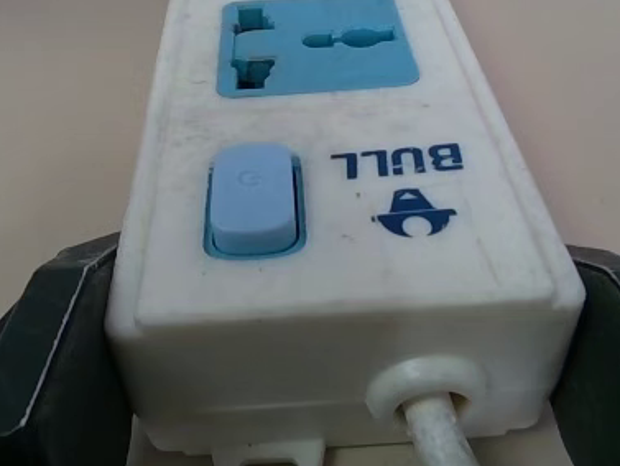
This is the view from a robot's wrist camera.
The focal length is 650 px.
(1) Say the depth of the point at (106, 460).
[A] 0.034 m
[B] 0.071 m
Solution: [B]
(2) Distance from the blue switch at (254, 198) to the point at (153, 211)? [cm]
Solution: 1.4 cm
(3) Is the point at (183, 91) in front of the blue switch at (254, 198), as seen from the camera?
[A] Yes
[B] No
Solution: [B]
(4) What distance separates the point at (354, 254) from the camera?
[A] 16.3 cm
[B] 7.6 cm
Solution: [B]
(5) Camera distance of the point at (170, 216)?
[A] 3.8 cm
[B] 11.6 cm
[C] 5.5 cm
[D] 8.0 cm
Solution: [D]
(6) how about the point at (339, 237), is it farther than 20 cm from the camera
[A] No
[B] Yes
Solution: [A]
